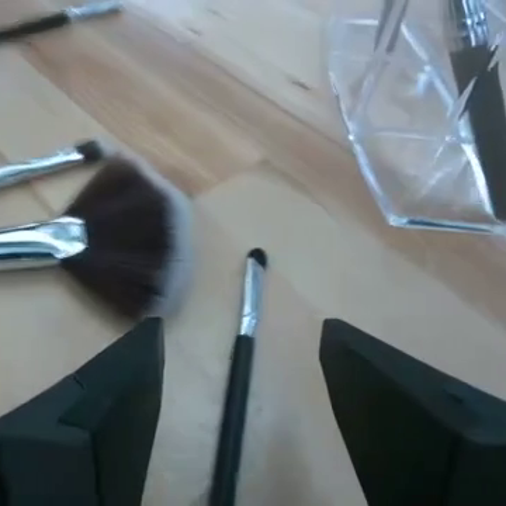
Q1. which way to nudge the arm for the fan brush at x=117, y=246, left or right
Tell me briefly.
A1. To center on the fan brush at x=117, y=246, the arm must translate left.

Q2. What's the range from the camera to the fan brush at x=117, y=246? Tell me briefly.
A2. The fan brush at x=117, y=246 appears at a camera distance of 151mm.

